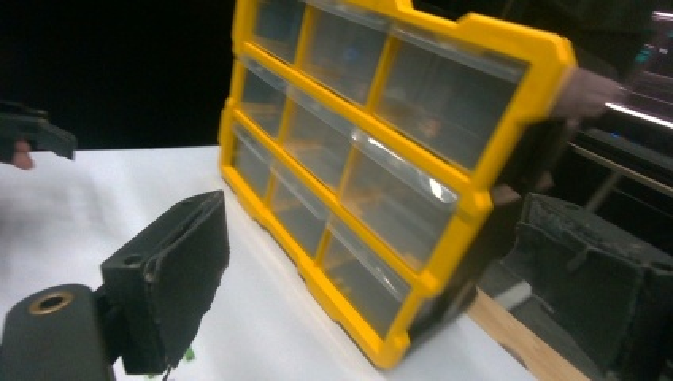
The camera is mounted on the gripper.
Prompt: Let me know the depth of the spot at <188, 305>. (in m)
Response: ~0.074 m.

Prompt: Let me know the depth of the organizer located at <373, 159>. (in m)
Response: ~0.296 m.

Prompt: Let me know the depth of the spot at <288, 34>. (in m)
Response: ~0.396 m.

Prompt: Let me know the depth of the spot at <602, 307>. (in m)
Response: ~0.068 m.

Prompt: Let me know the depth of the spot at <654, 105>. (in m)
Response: ~1.088 m.

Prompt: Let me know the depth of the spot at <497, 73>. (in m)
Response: ~0.221 m.

